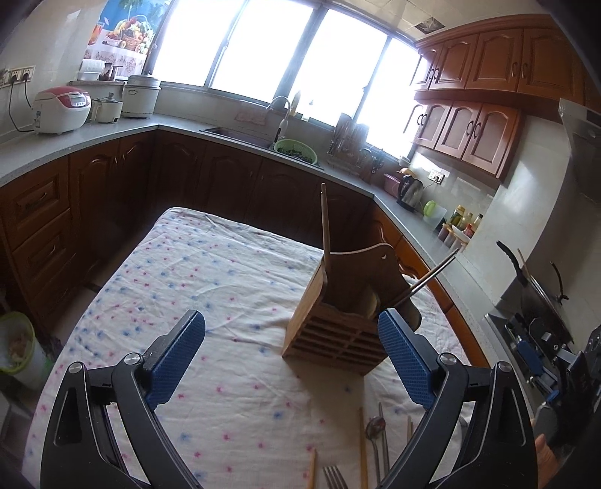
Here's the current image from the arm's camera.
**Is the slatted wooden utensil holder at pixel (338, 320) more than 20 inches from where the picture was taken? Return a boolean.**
False

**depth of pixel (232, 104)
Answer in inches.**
60.4 inches

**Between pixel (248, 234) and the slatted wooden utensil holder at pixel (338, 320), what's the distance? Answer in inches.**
13.0 inches

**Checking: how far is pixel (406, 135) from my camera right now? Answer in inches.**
62.2 inches

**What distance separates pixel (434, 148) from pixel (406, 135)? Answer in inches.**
18.3 inches

